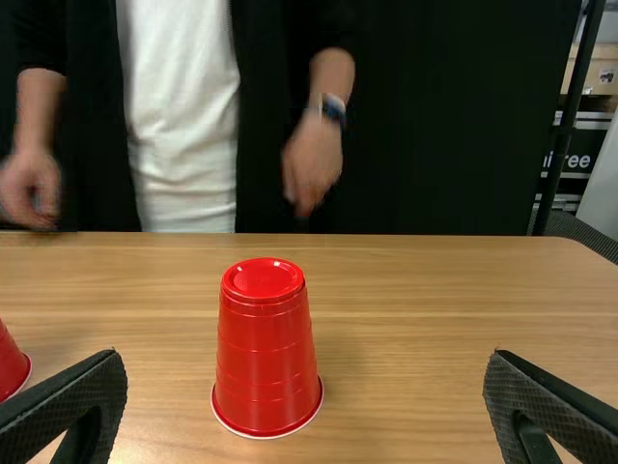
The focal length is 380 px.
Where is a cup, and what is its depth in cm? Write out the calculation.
Position in the image: (266, 395)
Opposite edges: (266, 258), (266, 438)
Span in the image = 438 − 258 = 180 px
True span ≈ 13.8 cm
Distance = focal length × true span ÷ span in the image = 380 × 13.8 ÷ 180 = 29.1 cm
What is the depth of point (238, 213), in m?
0.676
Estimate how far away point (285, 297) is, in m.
0.265
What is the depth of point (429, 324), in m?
0.418
